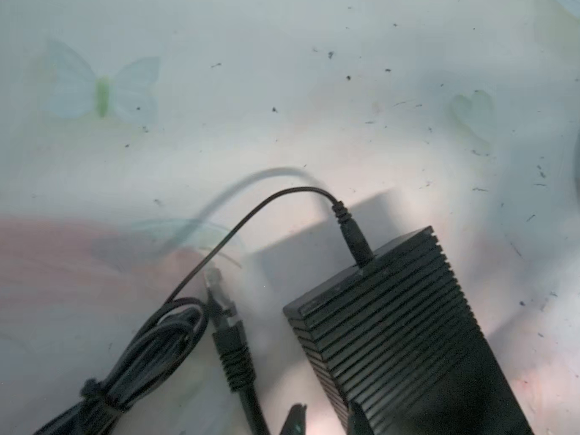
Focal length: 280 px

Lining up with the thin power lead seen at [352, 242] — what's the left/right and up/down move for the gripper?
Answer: 1.5 cm right and 3.1 cm up
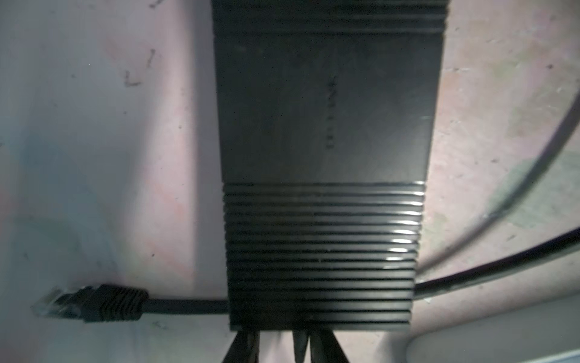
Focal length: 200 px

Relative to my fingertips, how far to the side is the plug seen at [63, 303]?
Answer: 10.5 cm left
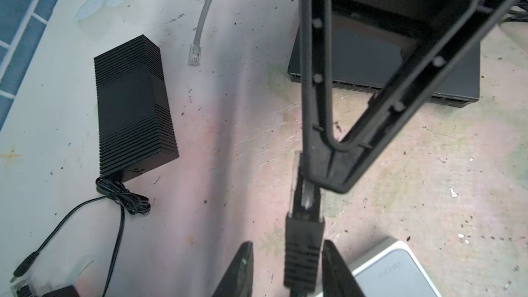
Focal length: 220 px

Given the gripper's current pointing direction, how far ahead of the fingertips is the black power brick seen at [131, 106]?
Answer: 15.7 cm
